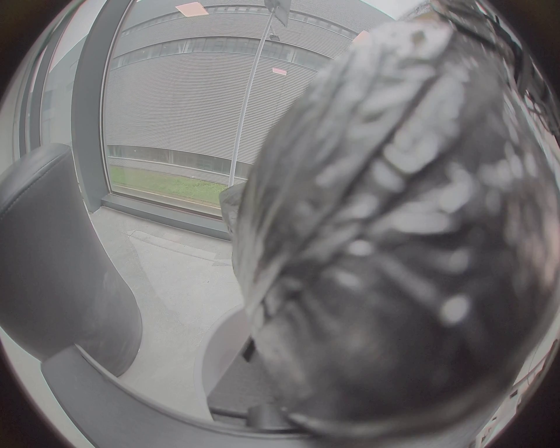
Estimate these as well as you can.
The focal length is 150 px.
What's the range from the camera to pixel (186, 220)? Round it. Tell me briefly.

The camera is 60 centimeters from pixel (186, 220).

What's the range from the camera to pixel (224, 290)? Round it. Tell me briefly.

The camera is 46 centimeters from pixel (224, 290).

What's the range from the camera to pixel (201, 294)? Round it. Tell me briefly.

The camera is 42 centimeters from pixel (201, 294).

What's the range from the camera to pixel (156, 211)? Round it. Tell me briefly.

The camera is 58 centimeters from pixel (156, 211).

